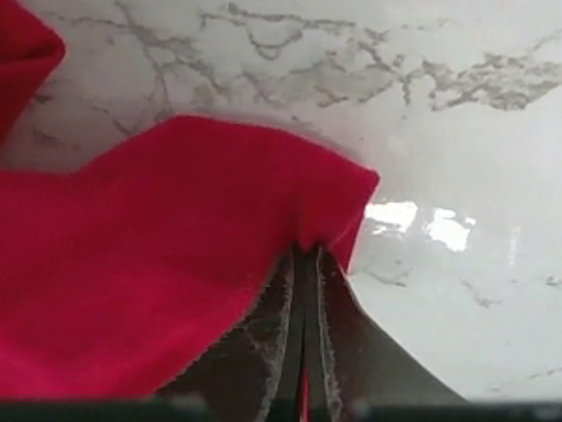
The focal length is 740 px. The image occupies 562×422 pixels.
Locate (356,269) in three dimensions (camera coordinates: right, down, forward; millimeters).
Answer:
(16, 12, 155)

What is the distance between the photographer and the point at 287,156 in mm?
137

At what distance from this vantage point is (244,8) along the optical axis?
0.13 m

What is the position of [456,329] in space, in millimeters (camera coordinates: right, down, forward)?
(39, 26, 163)

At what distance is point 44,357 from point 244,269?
44mm

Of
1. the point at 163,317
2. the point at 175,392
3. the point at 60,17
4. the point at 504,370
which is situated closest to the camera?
the point at 175,392

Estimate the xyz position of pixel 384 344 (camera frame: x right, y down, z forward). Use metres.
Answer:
(0.014, 0.017, 0.096)

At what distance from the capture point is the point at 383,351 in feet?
0.31

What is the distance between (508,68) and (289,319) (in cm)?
6.6

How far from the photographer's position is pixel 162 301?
148mm

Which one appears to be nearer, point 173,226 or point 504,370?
point 173,226

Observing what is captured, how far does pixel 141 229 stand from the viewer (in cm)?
14.0

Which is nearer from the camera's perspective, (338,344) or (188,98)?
(338,344)

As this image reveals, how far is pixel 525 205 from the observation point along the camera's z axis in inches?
5.85

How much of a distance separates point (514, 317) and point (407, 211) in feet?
0.12

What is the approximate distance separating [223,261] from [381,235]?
3.3 cm

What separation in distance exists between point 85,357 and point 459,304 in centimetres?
7.9

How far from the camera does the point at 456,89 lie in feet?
0.45

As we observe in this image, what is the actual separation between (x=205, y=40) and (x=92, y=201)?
0.04 m

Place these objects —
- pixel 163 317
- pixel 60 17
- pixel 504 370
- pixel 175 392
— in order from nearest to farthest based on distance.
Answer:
pixel 175 392 → pixel 60 17 → pixel 163 317 → pixel 504 370

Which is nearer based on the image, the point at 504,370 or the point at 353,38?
the point at 353,38

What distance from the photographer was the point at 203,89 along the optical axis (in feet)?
0.44

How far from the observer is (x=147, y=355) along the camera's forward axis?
14.8 cm
